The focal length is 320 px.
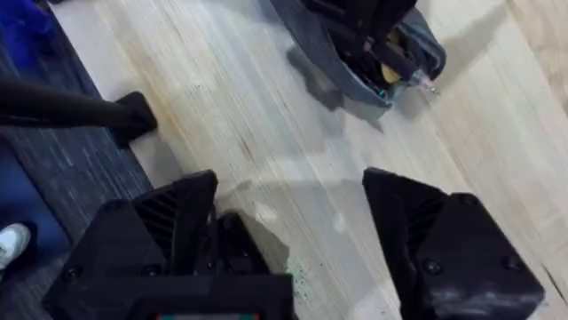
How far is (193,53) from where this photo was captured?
365 millimetres

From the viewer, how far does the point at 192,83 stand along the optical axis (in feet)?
1.198

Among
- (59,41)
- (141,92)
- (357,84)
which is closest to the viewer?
(357,84)

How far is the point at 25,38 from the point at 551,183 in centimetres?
153.7

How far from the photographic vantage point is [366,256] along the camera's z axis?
37.1 cm

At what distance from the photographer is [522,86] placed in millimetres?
367

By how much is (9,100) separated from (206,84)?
7.66 inches

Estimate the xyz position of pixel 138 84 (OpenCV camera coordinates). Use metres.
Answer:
(-0.167, -0.080, 0.365)

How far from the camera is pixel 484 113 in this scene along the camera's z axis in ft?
1.207

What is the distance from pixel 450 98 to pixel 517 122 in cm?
8.2

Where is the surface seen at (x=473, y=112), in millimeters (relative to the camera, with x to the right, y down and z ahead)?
(211, -48, 368)

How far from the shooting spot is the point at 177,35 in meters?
0.364

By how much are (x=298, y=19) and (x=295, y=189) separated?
181mm

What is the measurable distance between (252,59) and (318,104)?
3.53 inches

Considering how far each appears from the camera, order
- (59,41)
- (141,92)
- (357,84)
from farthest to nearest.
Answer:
(59,41) → (141,92) → (357,84)

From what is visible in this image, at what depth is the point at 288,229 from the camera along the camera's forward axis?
1.213 ft

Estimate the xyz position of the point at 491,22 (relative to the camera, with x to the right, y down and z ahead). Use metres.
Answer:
(0.230, -0.150, 0.365)

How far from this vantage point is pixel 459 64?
36.6 centimetres

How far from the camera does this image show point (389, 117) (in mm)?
367

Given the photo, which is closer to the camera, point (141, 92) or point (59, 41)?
point (141, 92)

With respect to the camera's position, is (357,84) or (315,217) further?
(315,217)

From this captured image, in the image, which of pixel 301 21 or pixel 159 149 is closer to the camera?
pixel 301 21

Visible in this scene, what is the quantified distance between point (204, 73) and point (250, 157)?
0.108 m
